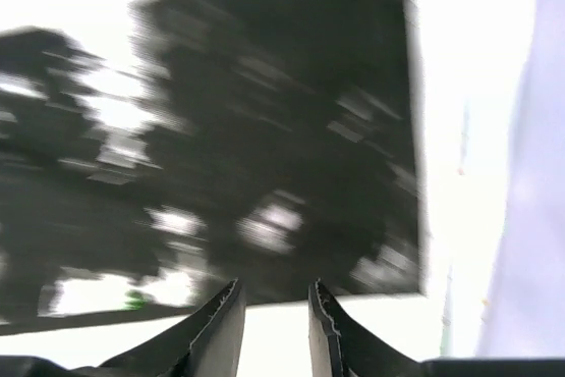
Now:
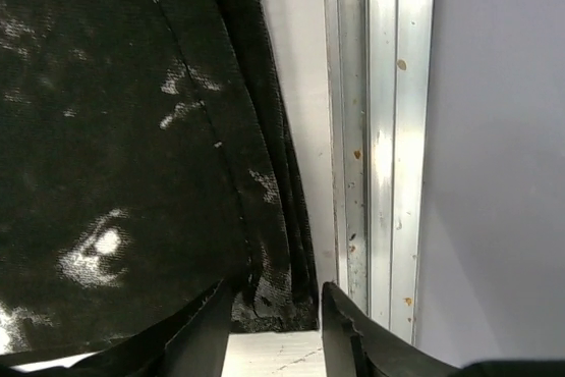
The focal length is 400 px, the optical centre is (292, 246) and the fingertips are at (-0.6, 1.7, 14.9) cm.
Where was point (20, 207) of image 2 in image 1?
[216, 185]
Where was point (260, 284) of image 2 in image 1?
[382, 250]
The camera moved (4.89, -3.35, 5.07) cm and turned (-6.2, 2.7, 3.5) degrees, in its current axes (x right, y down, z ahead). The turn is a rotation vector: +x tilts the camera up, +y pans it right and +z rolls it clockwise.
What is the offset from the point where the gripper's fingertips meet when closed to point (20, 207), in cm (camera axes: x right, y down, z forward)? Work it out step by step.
Match in image 1: (216, 185)
Lens distortion: small
Corrected for the turn = (216, 185) rotated by (6.2, -2.7, -3.5) degrees = (189, 144)
Parallax in x = 189 − 20 = 169 px
Pixels from centre = 189 − 292 = -103 px
Depth = (focal length × move right − pixels from centre × move ahead) ÷ parallax = (400 × 4.89 − (-103) × 5.07) ÷ 169 = (1956 − (-522.21)) ÷ 169 = 2478.21 ÷ 169 = 14.7 cm
Right of the camera = (x − centre x) × depth ÷ focal length = (20 − 292) × 14.7 ÷ 400 = -10.0 cm
Down from the camera = (y − centre y) × depth ÷ focal length = (207 − 246) × 14.7 ÷ 400 = -1.4 cm
From the fingertips = (right, down, depth) − fingertips = (-10.0, -1.4, 14.7) − (-0.6, 1.7, 14.9) = (-9.4, -3.1, -0.2) cm
Would closing now pinch that exact spot? no
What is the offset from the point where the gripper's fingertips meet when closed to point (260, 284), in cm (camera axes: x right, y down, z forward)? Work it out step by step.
Match in image 1: (382, 250)
Lens distortion: small
Corrected for the turn = (382, 250) rotated by (6.2, -2.7, -3.5) degrees = (362, 202)
Parallax in x = 362 − 260 = 102 px
Pixels from centre = 362 − 292 = 70 px
Depth = (focal length × move right − pixels from centre × move ahead) ÷ parallax = (400 × 4.89 − 70 × 5.07) ÷ 102 = (1956 − 354.9) ÷ 102 = 1601.1 ÷ 102 = 15.7 cm
Right of the camera = (x − centre x) × depth ÷ focal length = (260 − 292) × 15.7 ÷ 400 = -1.3 cm
Down from the camera = (y − centre y) × depth ÷ focal length = (284 − 246) × 15.7 ÷ 400 = 1.5 cm
From the fingertips = (right, down, depth) − fingertips = (-1.3, 1.5, 15.7) − (-0.6, 1.7, 14.9) = (-0.7, -0.2, 0.8) cm
Would closing now pinch that exact spot? maybe
